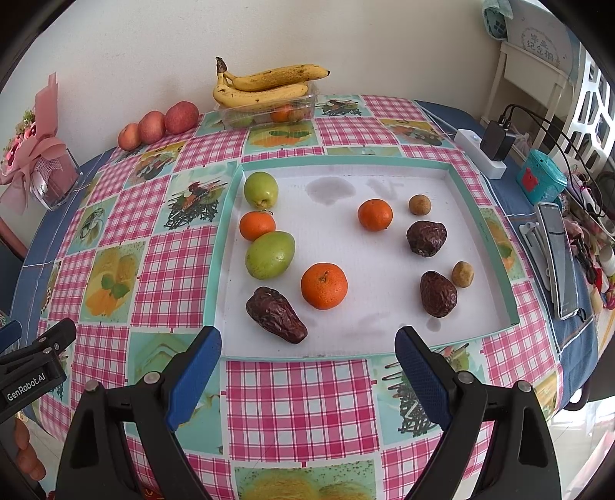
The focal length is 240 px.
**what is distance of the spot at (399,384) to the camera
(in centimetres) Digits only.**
16.8

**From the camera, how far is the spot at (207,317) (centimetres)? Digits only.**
18.0

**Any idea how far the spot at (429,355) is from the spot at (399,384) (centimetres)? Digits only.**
11.4

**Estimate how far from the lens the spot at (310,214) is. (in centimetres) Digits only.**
25.7

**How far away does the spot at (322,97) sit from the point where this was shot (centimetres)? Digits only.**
43.2

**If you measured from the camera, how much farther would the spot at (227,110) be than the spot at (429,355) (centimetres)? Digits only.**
23.4

